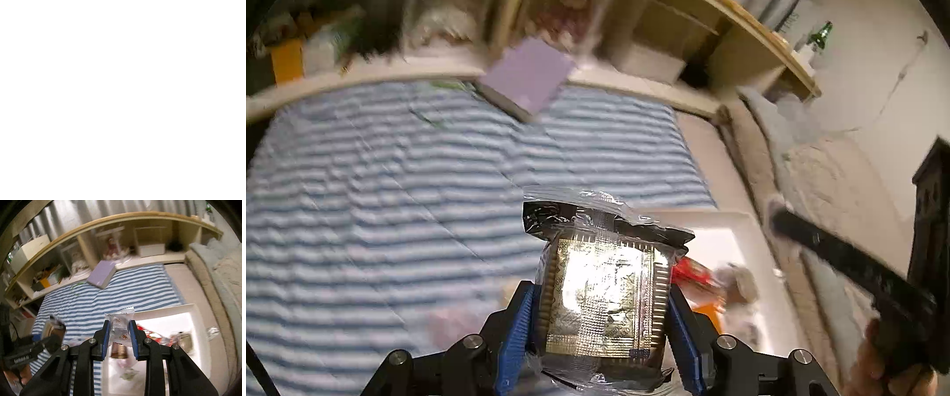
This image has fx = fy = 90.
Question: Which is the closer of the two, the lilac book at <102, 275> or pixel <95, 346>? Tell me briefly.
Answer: Pixel <95, 346>.

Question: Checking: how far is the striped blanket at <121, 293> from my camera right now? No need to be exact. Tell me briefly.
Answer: Around 0.39 metres.

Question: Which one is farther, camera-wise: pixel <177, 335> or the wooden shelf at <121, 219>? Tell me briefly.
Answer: The wooden shelf at <121, 219> is further.

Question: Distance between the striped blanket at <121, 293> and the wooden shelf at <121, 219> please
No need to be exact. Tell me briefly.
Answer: approx 0.34 metres

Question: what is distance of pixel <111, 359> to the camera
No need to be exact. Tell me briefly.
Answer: Maybe 0.24 metres.

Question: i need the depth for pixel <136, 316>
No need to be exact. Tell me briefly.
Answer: 0.29 metres, roughly.

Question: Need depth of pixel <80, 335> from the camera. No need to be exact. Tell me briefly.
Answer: It's 0.31 metres away.

